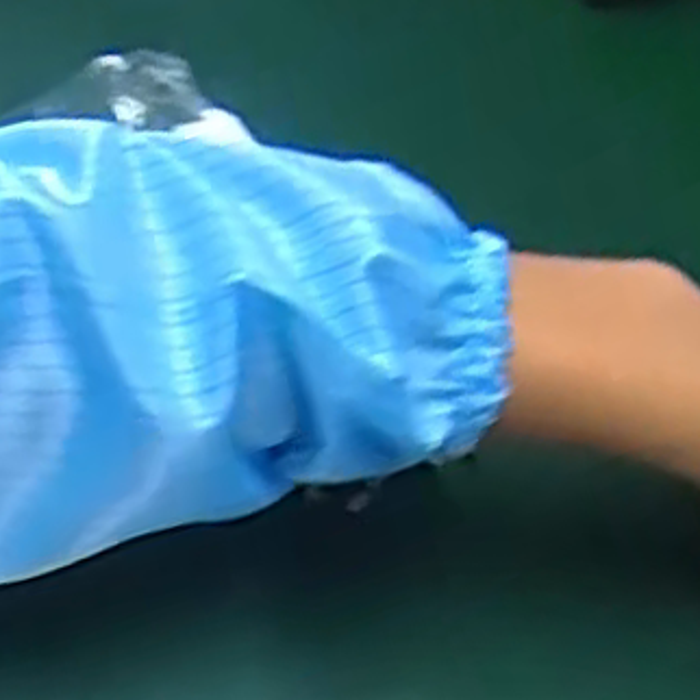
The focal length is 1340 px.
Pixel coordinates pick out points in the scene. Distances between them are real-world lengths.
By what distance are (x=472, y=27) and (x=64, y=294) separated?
37.5cm

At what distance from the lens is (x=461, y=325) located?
1.033ft

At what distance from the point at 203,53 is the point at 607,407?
0.37m

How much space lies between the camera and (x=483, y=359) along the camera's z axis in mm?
318

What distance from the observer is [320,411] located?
296 millimetres

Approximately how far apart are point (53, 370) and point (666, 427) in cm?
15.5

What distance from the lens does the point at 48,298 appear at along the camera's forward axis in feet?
0.91

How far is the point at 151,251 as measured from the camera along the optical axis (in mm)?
290

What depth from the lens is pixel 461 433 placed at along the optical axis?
323 mm

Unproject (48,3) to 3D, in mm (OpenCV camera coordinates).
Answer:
(-144, -165, 637)

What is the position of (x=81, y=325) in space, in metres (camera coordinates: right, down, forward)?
(-0.057, -0.005, 0.279)

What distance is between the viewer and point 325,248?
305mm

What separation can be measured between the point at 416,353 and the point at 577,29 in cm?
33.5

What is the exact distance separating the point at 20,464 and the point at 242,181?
0.282ft

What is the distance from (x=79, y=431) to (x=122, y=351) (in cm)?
2.3

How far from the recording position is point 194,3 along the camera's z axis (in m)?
0.63

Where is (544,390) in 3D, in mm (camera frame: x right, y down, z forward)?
(48, 10, 343)

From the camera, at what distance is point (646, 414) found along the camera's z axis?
0.34 metres
